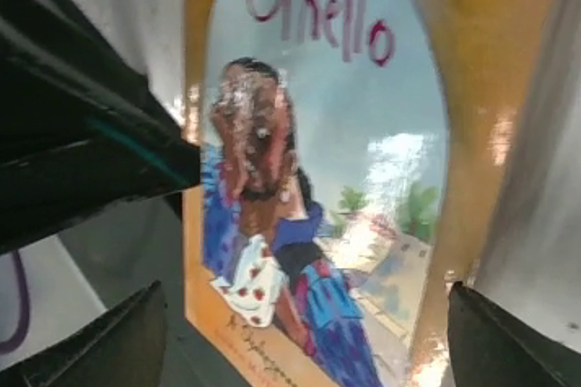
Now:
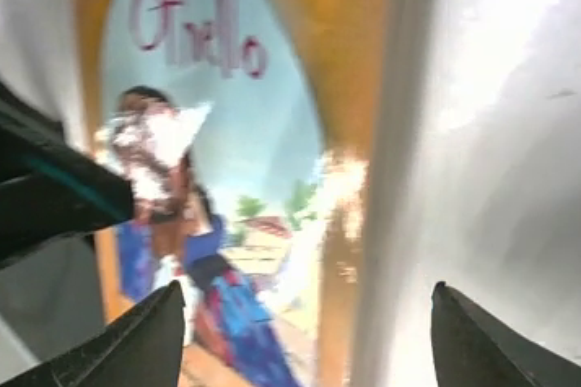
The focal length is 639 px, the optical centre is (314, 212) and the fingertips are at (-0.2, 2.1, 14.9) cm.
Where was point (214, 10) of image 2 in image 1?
out of view
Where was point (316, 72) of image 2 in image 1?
[452, 67]
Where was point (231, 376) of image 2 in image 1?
[310, 366]
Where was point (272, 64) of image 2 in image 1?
[401, 52]
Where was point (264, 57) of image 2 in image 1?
[392, 44]
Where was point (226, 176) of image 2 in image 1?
[332, 164]
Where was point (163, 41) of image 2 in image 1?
[280, 14]
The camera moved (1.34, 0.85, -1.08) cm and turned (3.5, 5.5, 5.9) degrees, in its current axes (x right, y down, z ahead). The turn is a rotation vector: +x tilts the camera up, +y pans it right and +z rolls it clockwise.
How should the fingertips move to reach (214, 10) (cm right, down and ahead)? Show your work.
Match in image 1: out of view, so can't triangulate
Depth ≈ 17.2 cm
Right of the camera = (x − centre x) × depth / focal length = (214 − 314) × 17.2 / 639 = -2.7 cm
Down from the camera = (y − centre y) × depth / focal length = (10 − 212) × 17.2 / 639 = -5.4 cm
From the fingertips = (right, down, depth) − fingertips = (-2.7, -5.4, 17.2) − (-0.2, 2.1, 14.9) = (-2.5, -7.5, 2.3) cm
Would closing now pinch that exact spot? no
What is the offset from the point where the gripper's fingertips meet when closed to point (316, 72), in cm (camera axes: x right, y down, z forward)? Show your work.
Match in image 1: (452, 67)
Lens distortion: small
With the camera's turn undone = (452, 67) rotated by (-3.5, -5.5, -5.9) degrees = (375, 99)
Disparity in x = 375 − 316 = 59 px
Pixels from centre = 375 − 314 = 61 px
Depth = (focal length × move right − pixels from centre × move ahead) / disparity = (639 × 1.34 − 61 × (-1.08)) / 59 = (856.26 − (-65.88)) / 59 = 922.14 / 59 = 15.6 cm
Right of the camera = (x − centre x) × depth / focal length = (316 − 314) × 15.6 / 639 = 0.0 cm
Down from the camera = (y − centre y) × depth / focal length = (72 − 212) × 15.6 / 639 = -3.4 cm
From the fingertips = (right, down, depth) − fingertips = (0.0, -3.4, 15.6) − (-0.2, 2.1, 14.9) = (0.2, -5.5, 0.7) cm
Would closing now pinch that exact spot? no
